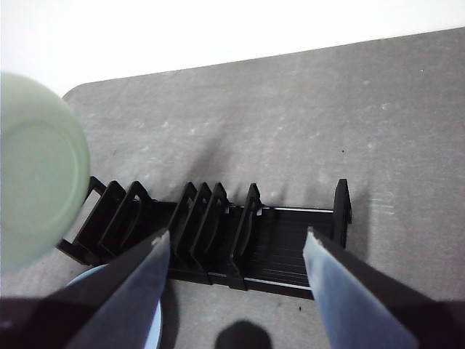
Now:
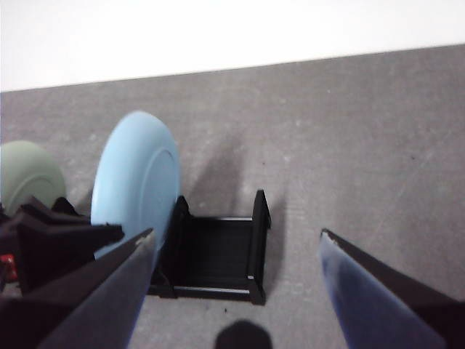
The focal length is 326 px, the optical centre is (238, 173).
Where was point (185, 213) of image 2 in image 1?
[257, 202]
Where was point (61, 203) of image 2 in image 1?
[136, 187]
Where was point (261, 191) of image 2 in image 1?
[344, 180]
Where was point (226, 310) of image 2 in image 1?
[300, 309]
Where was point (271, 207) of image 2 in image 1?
[352, 199]
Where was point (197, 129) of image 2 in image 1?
[268, 114]
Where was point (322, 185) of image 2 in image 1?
[416, 177]
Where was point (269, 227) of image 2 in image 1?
[350, 222]
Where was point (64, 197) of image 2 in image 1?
[139, 181]
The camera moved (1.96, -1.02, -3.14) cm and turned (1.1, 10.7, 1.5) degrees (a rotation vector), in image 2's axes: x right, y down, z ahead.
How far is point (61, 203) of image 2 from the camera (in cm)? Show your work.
Match in image 1: (136, 187)
Lens distortion: small
With the camera's turn undone = (136, 187) rotated by (-1.1, -10.7, -1.5) degrees = (64, 198)
Parallax in y = 198 − 203 = -5 px, too small to triangulate
Depth ≈ 48.2 cm
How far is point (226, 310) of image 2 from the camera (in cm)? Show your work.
Match in image 1: (300, 309)
Lens distortion: small
With the camera's turn undone = (300, 309) rotated by (-1.1, -10.7, -1.5) degrees = (242, 313)
Parallax in x = 242 − 226 = 16 px
Pixels from centre = 242 − 238 = 4 px
Depth = (focal length × move right − pixels from centre × move ahead) / parallax = (326 × 1.96 − 4 × (-3.14)) / 16 = (638.96 − (-12.56)) / 16 = 651.52 / 16 = 40.7 cm
